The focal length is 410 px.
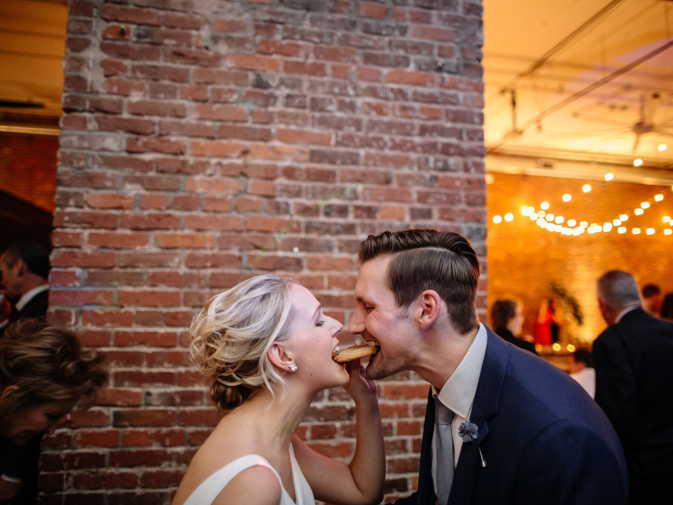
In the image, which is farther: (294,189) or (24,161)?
(24,161)

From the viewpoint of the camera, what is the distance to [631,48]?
16.3 feet

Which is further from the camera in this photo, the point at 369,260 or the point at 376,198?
the point at 376,198

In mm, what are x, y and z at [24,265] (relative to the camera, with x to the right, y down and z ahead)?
(-2580, 105, 3501)

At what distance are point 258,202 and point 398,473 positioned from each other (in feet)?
5.43

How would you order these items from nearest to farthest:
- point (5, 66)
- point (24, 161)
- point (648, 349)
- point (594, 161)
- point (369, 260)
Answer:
point (369, 260) → point (648, 349) → point (5, 66) → point (24, 161) → point (594, 161)

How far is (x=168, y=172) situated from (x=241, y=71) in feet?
2.26

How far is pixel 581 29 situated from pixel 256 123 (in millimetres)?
4411

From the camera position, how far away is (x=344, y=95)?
2.35 m

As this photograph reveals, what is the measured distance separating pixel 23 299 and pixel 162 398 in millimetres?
2020

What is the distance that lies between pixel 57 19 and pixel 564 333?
35.8ft

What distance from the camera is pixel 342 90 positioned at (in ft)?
7.71

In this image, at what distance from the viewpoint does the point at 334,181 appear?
2.31 meters

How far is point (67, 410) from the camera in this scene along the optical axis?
6.22ft

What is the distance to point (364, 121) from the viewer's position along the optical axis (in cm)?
236

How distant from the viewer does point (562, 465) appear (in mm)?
1136

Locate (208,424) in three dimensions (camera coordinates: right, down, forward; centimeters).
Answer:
(-66, 89, 215)

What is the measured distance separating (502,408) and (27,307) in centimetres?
347

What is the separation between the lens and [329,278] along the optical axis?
2267mm

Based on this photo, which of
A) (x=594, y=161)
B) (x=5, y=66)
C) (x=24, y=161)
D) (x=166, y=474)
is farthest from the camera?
(x=594, y=161)

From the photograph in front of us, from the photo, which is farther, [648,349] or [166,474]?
[648,349]

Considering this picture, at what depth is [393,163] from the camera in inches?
92.8

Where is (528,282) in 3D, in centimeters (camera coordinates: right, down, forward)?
(474, 73, 991)
